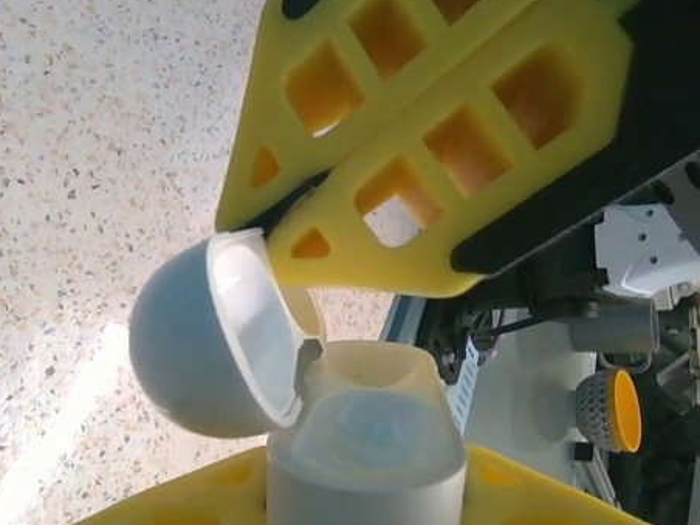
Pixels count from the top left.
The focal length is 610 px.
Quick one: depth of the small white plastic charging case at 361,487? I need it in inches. 2.2
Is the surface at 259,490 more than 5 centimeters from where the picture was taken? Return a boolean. true
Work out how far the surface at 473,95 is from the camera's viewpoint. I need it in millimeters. 78
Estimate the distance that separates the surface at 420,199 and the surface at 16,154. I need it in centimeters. 19.8
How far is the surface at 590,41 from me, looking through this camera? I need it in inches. 2.8
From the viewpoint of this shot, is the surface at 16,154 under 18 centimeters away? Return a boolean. false
